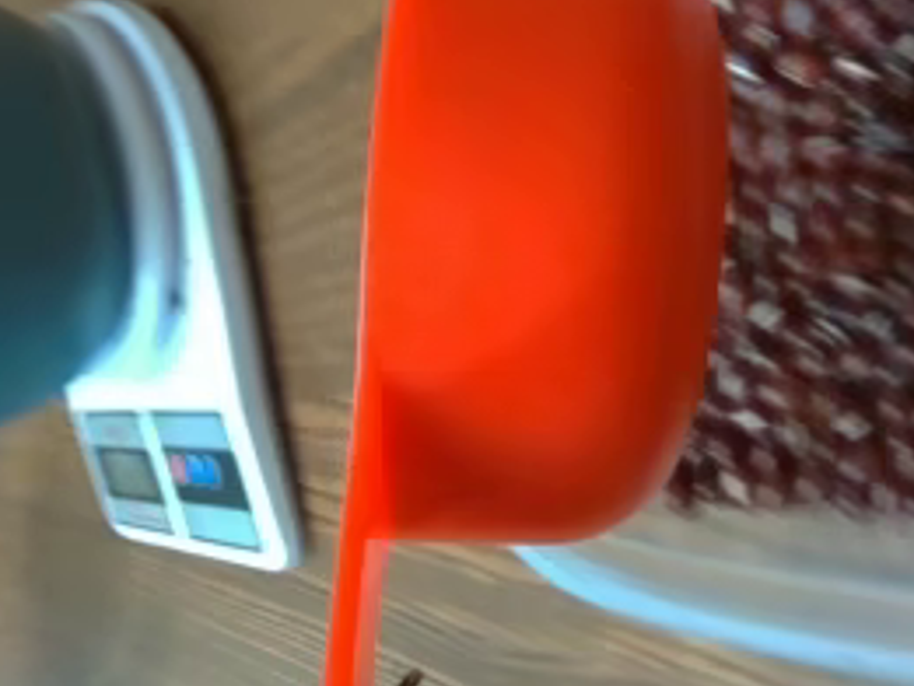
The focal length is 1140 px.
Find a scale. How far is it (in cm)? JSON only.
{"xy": [176, 421], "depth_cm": 44.0}
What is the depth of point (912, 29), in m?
0.172
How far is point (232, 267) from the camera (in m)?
0.399
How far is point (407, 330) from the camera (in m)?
0.093
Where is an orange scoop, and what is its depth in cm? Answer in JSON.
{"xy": [548, 194], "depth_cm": 9.2}
